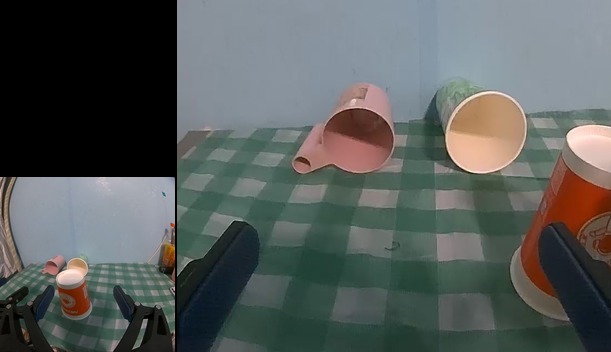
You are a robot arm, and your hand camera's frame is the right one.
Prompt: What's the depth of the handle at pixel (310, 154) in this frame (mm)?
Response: approximately 338 mm

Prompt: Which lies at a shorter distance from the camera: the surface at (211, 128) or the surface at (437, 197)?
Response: the surface at (437, 197)

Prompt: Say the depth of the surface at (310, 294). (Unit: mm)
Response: approximately 218 mm

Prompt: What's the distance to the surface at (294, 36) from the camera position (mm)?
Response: approximately 382 mm

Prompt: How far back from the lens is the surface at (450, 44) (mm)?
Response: approximately 393 mm

